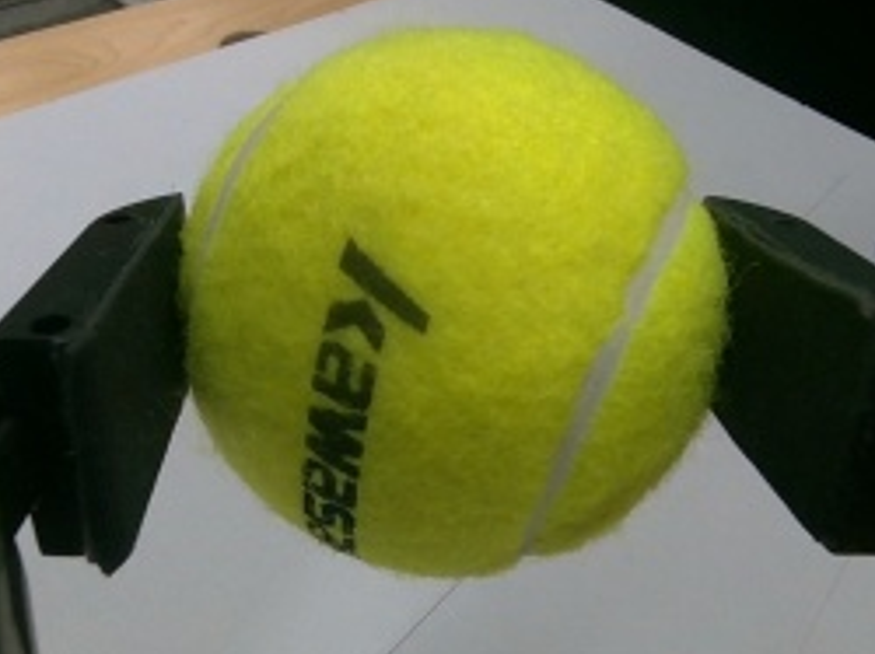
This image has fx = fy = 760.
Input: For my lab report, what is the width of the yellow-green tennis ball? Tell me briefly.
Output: About 2.5 in, judging by the image.
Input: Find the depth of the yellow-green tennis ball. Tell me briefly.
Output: Close to 3.0 in.
